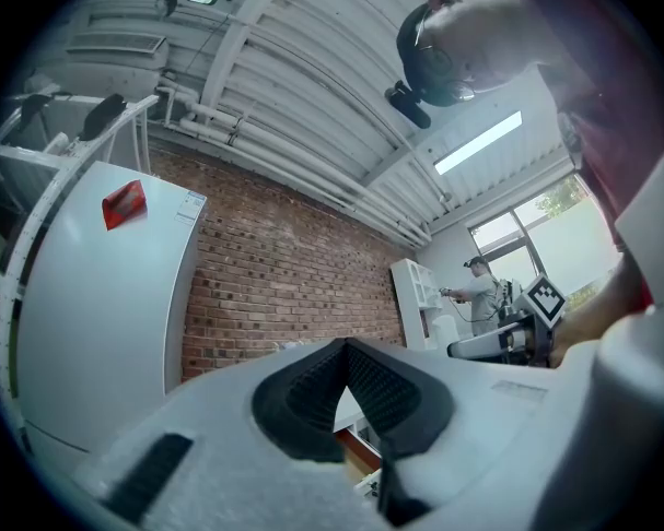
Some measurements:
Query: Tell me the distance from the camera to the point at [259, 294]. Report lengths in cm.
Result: about 109 centimeters
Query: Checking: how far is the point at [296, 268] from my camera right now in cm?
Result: about 136 centimeters
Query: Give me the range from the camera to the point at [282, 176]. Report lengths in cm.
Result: about 154 centimeters
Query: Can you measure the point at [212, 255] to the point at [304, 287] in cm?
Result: about 72 centimeters
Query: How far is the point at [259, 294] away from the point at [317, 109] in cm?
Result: about 173 centimeters
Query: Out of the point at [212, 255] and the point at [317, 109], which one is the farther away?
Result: the point at [317, 109]
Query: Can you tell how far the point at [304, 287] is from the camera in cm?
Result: about 134 centimeters
